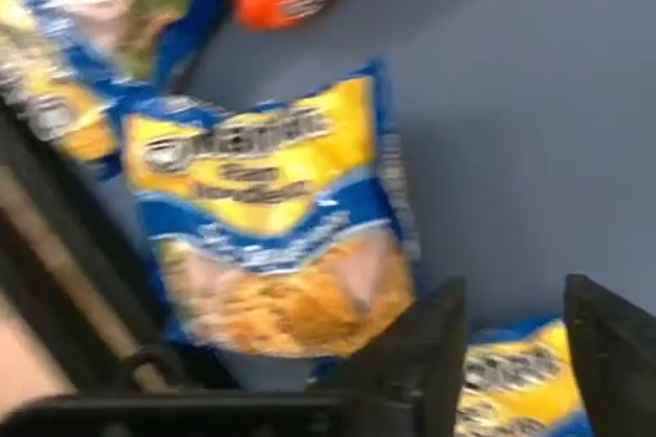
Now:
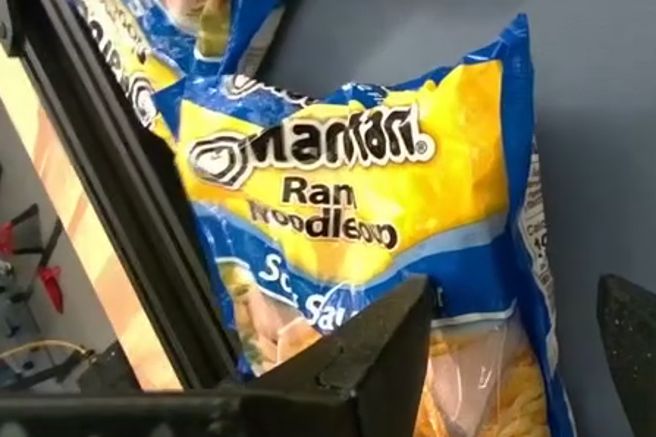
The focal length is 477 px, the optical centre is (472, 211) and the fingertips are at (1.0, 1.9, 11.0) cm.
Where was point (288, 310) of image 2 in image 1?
[222, 266]
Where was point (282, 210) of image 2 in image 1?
[222, 186]
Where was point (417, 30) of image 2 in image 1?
[304, 66]
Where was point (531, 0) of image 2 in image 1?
[385, 47]
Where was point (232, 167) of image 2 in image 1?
[177, 159]
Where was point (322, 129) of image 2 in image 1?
[249, 129]
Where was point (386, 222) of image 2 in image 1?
[301, 178]
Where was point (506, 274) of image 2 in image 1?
[380, 198]
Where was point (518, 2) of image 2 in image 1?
[375, 48]
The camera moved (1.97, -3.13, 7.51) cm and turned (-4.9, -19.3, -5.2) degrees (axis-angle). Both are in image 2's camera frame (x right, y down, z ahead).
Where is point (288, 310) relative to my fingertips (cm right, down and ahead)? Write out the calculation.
Match in image 1: (222, 266)
Lens distortion: small
Corrected for the turn = (222, 266) rotated by (4.9, 19.3, 5.2) degrees = (401, 208)
Disparity in x = 401 - 288 = 113 px
Pixels from centre = 401 - 472 = -71 px
Depth = (focal length × move right - pixels from centre × move ahead) / disparity = (477 × 1.97 - (-71) × 7.51) / 113 = (939.69 - (-533.21)) / 113 = 1472.9 / 113 = 13.0 cm
Right of the camera = (x - centre x) × depth / focal length = (288 - 472) × 13.0 / 477 = -5.0 cm
Down from the camera = (y - centre y) × depth / focal length = (310 - 211) × 13.0 / 477 = 2.7 cm
Offset = (right, down, depth) - fingertips = (-5.0, 2.7, 13.0) - (1.0, 1.9, 11.0) = (-6.0, 0.8, 2.0) cm
Between the fingers? no
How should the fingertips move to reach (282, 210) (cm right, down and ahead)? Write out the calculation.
Match in image 1: (222, 186)
Lens distortion: small
Corrected for the turn = (222, 186) rotated by (4.9, 19.3, 5.2) degrees = (405, 136)
Disparity in x = 405 - 282 = 123 px
Pixels from centre = 405 - 472 = -67 px
Depth = (focal length × move right - pixels from centre × move ahead) / disparity = (477 × 1.97 - (-67) × 7.51) / 123 = (939.69 - (-503.17)) / 123 = 1442.86 / 123 = 11.7 cm
Right of the camera = (x - centre x) × depth / focal length = (282 - 472) × 11.7 / 477 = -4.7 cm
Down from the camera = (y - centre y) × depth / focal length = (210 - 211) × 11.7 / 477 = 0.0 cm
Offset = (right, down, depth) - fingertips = (-4.7, 0.0, 11.7) - (1.0, 1.9, 11.0) = (-5.7, -1.9, 0.7) cm
Between the fingers? no
